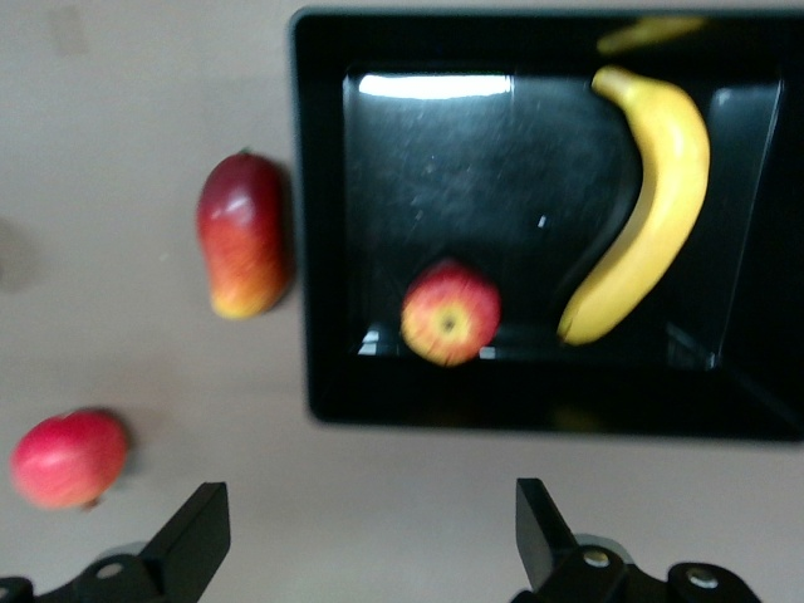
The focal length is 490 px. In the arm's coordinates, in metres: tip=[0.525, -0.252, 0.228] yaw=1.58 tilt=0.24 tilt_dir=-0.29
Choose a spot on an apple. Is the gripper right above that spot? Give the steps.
Apple: pixel (450, 304)
Spot straight below the gripper: (408, 317)
Offset right in the picture: about 0.028 m
Offset up in the picture: about 0.010 m
Picture right, in the arm's axes = (cos(yaw), sin(yaw)) = (cos(1.58), sin(1.58)) = (-0.009, 1.000)
Picture up, in the arm's axes = (-sin(yaw), cos(yaw)) = (-1.000, -0.009)
Move = offset right * picture right + offset up * picture up = 0.028 * (-0.009, 1.000) + 0.010 * (-1.000, -0.009) = (-0.010, 0.028) m
Target = tip + move = (0.525, -0.252) + (-0.010, 0.028) = (0.515, -0.224) m
Length of the move = sqrt((-0.010)^2 + 0.028^2) = 0.030 m
Lined up (within 0.02 m)? 0.030 >= 0.02, so no
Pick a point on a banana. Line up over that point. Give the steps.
Banana: pixel (666, 122)
Spot straight below the gripper: (408, 317)
Offset right in the picture: about 0.167 m
Offset up in the picture: about 0.121 m
Picture right, in the arm's axes = (cos(yaw), sin(yaw)) = (cos(1.58), sin(1.58)) = (-0.009, 1.000)
Picture up, in the arm's axes = (-sin(yaw), cos(yaw)) = (-1.000, -0.009)
Move = offset right * picture right + offset up * picture up = 0.167 * (-0.009, 1.000) + 0.121 * (-1.000, -0.009) = (-0.123, 0.166) m
Target = tip + move = (0.525, -0.252) + (-0.123, 0.166) = (0.402, -0.086) m
Length of the move = sqrt((-0.123)^2 + 0.166^2) = 0.207 m
Already lined up (within 0.02 m)? 0.207 >= 0.02, so no
